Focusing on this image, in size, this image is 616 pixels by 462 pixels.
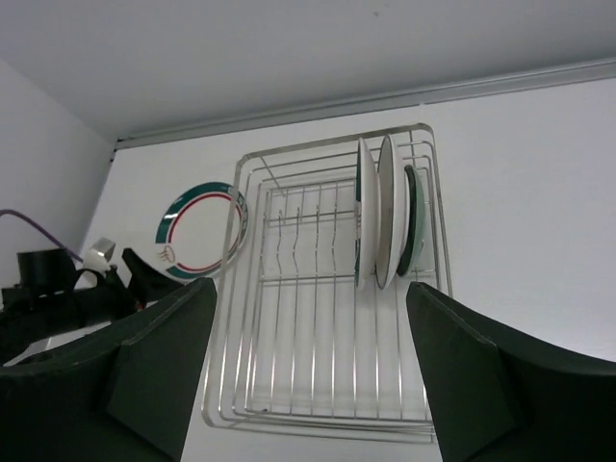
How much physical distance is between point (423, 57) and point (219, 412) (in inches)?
26.63

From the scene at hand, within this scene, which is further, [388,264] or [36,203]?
[36,203]

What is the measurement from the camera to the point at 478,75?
0.687m

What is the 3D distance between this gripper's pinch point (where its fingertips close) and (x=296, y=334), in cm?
44.9

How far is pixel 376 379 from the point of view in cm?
51.4

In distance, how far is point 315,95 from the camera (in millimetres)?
778

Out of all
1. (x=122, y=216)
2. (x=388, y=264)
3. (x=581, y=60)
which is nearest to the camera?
(x=388, y=264)

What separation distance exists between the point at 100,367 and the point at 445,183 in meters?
0.593

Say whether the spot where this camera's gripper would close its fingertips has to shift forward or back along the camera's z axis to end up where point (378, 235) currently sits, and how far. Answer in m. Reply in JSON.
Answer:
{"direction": "forward", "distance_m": 0.282}

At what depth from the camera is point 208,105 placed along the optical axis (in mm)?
838

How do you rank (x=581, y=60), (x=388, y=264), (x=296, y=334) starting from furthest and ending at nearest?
(x=581, y=60) → (x=296, y=334) → (x=388, y=264)

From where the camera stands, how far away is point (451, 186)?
594 mm

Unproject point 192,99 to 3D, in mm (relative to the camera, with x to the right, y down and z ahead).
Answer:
(-270, -299, 828)

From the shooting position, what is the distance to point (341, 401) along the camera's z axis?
519mm

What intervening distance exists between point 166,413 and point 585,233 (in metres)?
0.574

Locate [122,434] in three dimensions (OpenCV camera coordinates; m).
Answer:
(-0.041, 0.042, 0.079)

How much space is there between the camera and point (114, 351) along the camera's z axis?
0.079 metres

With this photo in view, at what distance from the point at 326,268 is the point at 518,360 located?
0.534 meters

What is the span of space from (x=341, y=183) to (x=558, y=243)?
1.111 feet

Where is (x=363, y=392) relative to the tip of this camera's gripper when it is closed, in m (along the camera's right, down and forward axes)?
(0.069, 0.192, 0.366)

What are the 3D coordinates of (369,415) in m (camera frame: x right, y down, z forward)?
(0.072, 0.239, 0.502)

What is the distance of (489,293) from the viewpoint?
51.4 cm

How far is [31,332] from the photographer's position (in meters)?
0.434

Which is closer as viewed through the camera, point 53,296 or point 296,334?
point 53,296

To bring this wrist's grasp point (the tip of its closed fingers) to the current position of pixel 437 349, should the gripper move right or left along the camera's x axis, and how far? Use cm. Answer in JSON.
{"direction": "right", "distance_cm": 3.9}

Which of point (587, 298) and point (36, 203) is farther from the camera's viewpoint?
point (36, 203)

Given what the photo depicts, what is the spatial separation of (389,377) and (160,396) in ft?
1.518
